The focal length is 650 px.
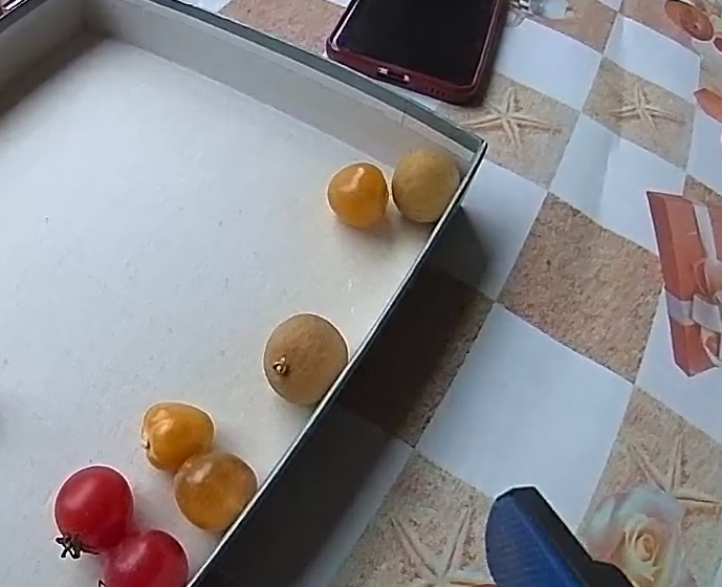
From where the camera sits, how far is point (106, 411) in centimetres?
18.9

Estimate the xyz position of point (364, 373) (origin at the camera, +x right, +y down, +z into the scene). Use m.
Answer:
(0.001, 0.027, 0.215)

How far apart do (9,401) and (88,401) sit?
0.089 ft

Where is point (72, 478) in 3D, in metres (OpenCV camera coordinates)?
(-0.078, 0.052, 0.160)

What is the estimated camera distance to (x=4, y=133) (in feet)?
0.796

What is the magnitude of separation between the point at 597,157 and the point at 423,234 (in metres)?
0.110

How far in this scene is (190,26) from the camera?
0.260 meters

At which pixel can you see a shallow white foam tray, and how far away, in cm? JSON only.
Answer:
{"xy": [272, 56], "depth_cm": 25.3}

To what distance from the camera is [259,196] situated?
9.58 inches

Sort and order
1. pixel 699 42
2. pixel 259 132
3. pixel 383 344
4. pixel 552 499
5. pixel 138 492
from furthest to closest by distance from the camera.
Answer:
pixel 699 42 → pixel 259 132 → pixel 383 344 → pixel 552 499 → pixel 138 492

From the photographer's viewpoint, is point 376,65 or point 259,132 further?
point 376,65

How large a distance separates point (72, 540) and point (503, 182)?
215mm

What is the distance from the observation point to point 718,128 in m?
0.325

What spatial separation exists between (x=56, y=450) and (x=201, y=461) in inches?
1.98

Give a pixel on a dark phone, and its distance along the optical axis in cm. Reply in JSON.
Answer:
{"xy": [425, 8], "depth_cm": 32.2}

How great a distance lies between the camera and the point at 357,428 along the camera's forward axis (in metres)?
0.205

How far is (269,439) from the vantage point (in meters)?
0.194

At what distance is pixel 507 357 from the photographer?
0.227m

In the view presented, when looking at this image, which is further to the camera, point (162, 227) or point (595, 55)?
point (595, 55)
